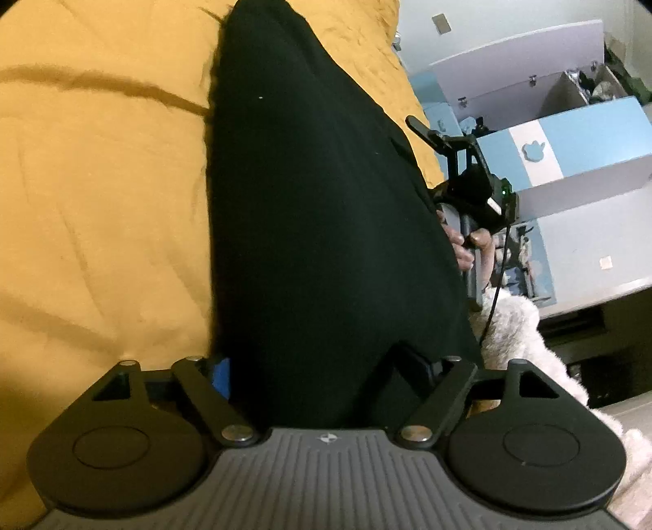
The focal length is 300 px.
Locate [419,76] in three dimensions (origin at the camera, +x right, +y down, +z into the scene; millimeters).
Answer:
(707, -1541, 1954)

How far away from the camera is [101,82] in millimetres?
111

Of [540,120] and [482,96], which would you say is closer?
[540,120]

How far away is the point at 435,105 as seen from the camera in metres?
1.862

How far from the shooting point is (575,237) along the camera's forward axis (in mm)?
1721

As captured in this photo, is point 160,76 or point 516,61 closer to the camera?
point 160,76

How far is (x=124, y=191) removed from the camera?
0.119 meters

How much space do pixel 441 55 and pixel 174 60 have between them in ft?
7.909

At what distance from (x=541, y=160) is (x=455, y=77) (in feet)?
2.518

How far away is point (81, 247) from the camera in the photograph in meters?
0.097

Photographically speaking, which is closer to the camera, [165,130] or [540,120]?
[165,130]

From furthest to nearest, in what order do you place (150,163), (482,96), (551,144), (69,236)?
1. (482,96)
2. (551,144)
3. (150,163)
4. (69,236)

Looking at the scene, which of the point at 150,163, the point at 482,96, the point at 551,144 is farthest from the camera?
the point at 482,96

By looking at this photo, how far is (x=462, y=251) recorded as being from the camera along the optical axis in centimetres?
37.3

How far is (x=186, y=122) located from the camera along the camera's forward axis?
161 millimetres

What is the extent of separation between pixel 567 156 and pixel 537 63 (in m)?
0.711

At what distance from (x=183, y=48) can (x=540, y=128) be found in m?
1.973

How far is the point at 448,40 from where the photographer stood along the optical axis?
5.352 ft

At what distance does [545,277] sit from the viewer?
178.8 centimetres

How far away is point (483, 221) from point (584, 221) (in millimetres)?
2157

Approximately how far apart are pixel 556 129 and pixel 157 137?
80.21 inches

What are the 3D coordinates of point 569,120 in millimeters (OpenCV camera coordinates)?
(1470, -934, 1247)

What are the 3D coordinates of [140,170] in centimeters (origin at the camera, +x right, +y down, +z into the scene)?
(-9.7, -5.3, 12.9)
